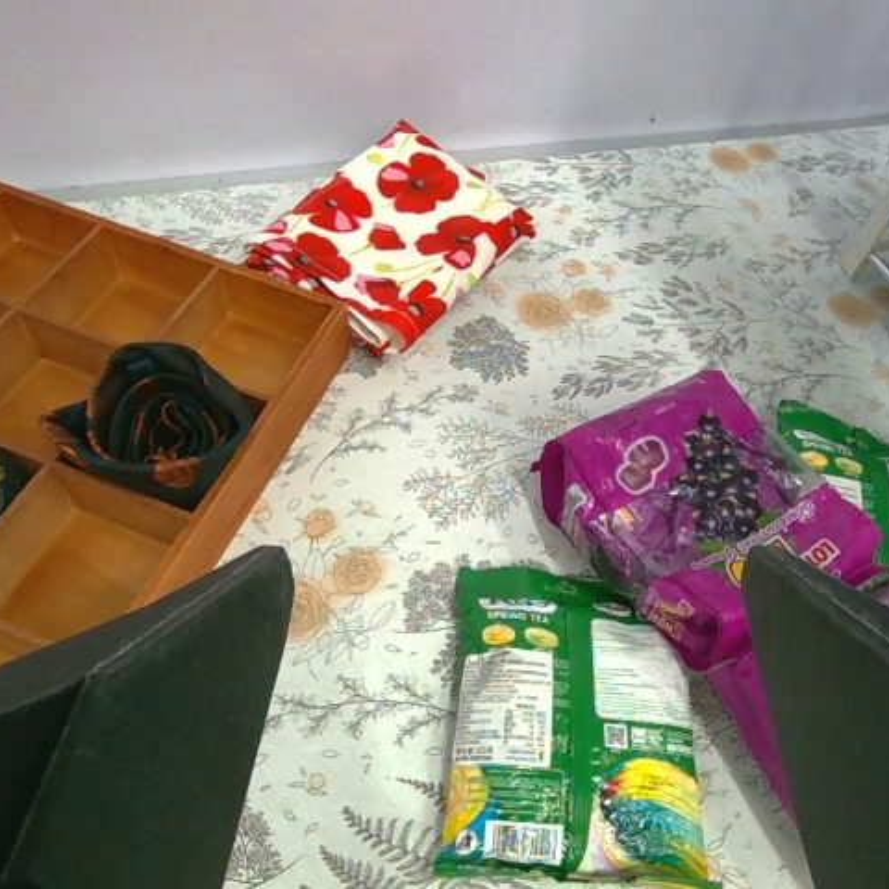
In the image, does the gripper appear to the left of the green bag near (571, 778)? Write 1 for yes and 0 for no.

1

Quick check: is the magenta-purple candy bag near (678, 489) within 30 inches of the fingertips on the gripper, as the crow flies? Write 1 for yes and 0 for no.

1

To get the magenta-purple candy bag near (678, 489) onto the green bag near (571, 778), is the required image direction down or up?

Down

